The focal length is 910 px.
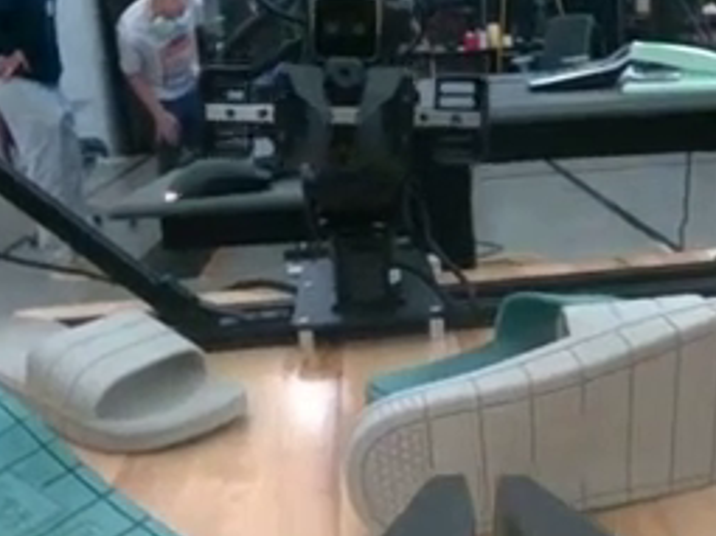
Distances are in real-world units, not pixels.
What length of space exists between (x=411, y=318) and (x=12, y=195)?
0.332 m

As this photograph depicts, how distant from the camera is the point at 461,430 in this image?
429mm

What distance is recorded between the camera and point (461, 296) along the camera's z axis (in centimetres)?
80.2

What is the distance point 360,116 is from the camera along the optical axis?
22.16 inches

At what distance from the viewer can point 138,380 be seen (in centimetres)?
62.4

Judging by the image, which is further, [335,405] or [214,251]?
[214,251]

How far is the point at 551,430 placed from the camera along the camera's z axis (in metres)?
0.438

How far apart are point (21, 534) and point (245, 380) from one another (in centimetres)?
31.3

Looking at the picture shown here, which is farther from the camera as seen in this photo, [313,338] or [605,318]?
[313,338]

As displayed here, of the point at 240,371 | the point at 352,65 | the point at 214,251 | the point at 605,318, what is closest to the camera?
the point at 605,318

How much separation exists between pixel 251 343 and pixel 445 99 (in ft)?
0.923

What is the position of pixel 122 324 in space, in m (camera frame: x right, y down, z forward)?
(-0.169, 0.042, 0.664)

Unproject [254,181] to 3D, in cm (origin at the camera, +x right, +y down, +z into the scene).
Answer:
(-12.5, -10.4, 113.2)

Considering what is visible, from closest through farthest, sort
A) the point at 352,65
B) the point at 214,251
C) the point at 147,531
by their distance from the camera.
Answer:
the point at 147,531 → the point at 352,65 → the point at 214,251

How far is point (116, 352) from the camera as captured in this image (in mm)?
629

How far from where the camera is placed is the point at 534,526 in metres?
0.087

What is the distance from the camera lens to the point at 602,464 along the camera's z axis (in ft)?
1.480

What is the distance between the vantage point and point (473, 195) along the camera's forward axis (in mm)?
1100

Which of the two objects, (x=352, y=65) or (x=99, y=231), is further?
(x=99, y=231)

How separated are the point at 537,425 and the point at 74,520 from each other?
22.0 cm

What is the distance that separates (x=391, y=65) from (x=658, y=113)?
1.727 feet

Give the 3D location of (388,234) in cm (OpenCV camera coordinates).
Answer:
(2.7, -2.7, 76.0)

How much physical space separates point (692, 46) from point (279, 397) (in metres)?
0.726
